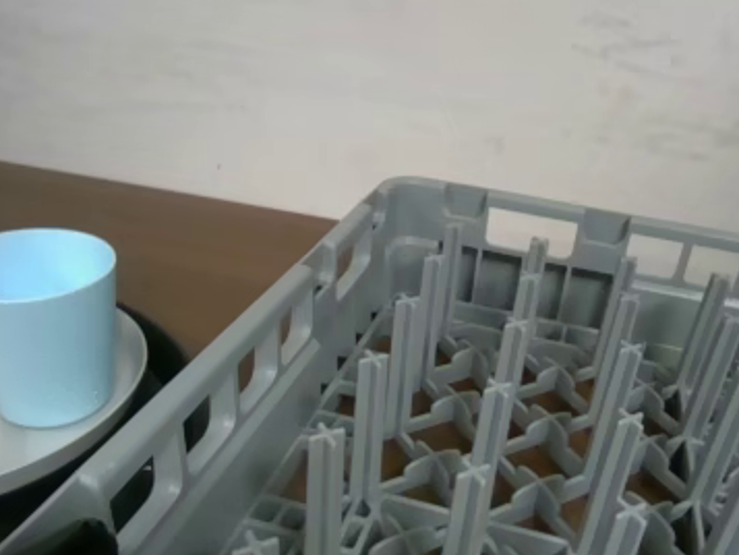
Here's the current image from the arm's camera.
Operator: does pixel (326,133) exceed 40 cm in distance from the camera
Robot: yes
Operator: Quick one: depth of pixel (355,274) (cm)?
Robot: ~40 cm
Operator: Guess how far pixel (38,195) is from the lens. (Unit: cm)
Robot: ~67 cm
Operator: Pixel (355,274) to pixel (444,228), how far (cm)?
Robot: ~8 cm
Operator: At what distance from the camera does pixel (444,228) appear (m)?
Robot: ~0.46 m
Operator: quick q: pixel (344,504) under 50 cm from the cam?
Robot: yes
